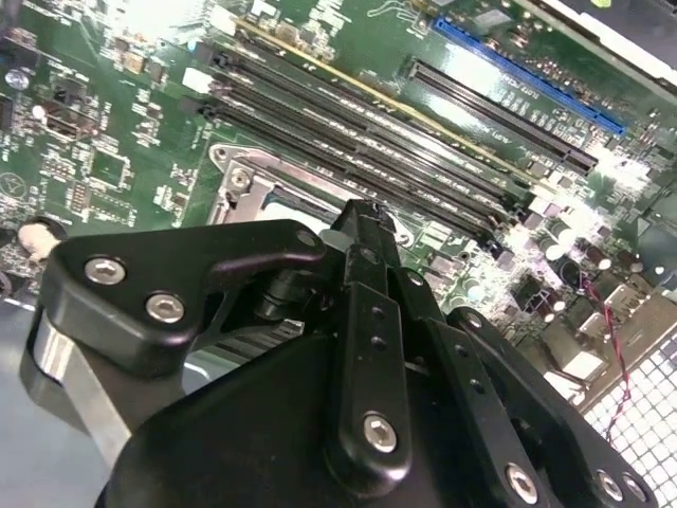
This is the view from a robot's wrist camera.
how far away is the point at (523, 470) from the camera in this shot
(in mm) A rough figure will do. Just the number.
=> 67
How far does the camera sit from the point at (435, 251) in mm? A rough figure will do. Just the number.
=> 207
How big is the depth gap between the point at (256, 138) and the point at (625, 94) in mm? A rough figure will do. Just the number.
=> 64
Distance of the point at (150, 46) from the lens in mm? A rough figure will do. Just the number.
=> 167
The point at (609, 467) closer than 30 millimetres to the lens?
=> No
